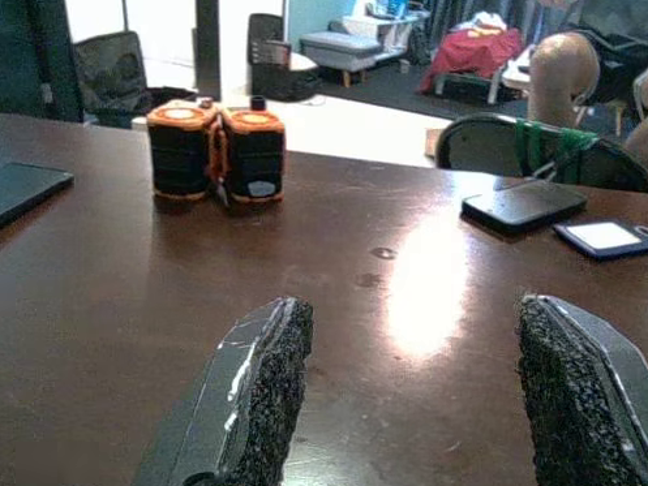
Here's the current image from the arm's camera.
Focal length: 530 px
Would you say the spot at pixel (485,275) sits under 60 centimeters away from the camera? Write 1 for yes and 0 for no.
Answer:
1
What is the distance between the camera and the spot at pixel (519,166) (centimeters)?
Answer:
93.6 centimeters
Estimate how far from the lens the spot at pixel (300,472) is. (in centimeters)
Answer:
26.4 centimeters
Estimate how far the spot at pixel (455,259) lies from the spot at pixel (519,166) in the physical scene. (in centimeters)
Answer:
53.1 centimeters
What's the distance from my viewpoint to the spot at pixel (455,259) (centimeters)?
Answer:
48.0 centimeters
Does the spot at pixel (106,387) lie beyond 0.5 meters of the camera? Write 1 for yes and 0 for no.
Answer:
0
